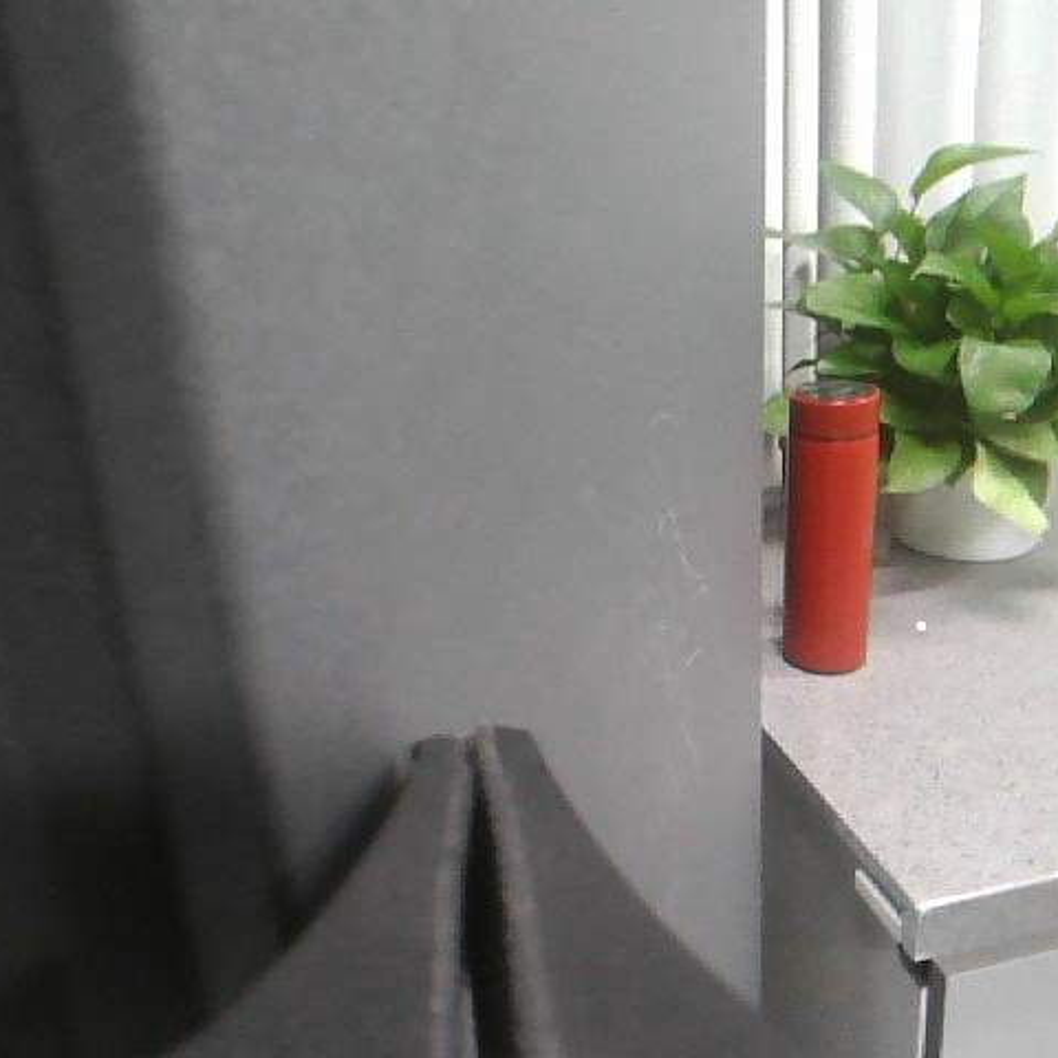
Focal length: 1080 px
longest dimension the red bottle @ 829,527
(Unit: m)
0.226 metres

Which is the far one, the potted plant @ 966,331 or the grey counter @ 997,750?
the potted plant

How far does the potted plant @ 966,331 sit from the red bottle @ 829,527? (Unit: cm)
22.3 centimetres

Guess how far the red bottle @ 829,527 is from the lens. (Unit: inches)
31.5 inches

